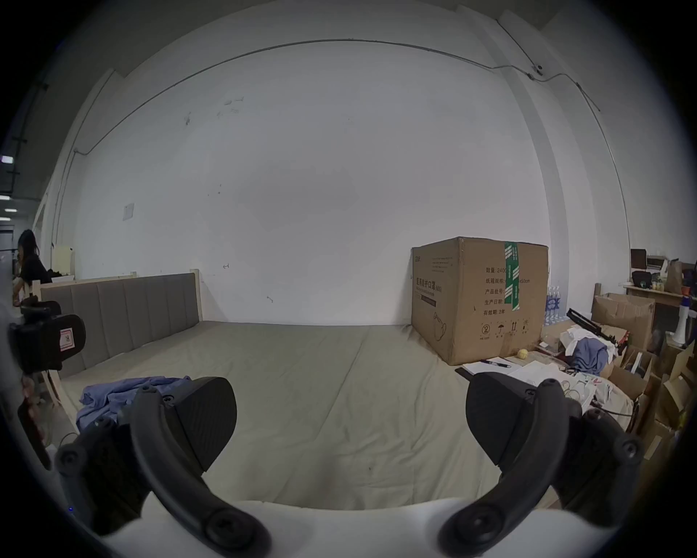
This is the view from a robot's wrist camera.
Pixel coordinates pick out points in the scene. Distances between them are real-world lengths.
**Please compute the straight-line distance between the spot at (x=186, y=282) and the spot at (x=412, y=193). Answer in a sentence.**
The straight-line distance between the spot at (x=186, y=282) and the spot at (x=412, y=193) is 1.67 m.

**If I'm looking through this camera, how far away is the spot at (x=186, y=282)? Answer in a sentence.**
Looking through the camera, the spot at (x=186, y=282) is about 1.13 m away.

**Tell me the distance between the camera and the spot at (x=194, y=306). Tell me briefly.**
The spot at (x=194, y=306) sits 1.22 m from the camera.

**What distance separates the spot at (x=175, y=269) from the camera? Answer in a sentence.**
The picture puts the spot at (x=175, y=269) at a depth of 1.28 m.

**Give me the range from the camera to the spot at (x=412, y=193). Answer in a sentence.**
The distance from the camera to the spot at (x=412, y=193) is 1.28 m.

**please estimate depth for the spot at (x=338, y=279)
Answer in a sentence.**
The estimated depth of the spot at (x=338, y=279) from the camera is 1.31 m.

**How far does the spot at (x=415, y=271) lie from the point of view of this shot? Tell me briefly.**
The depth at the spot at (x=415, y=271) is 1.23 m.

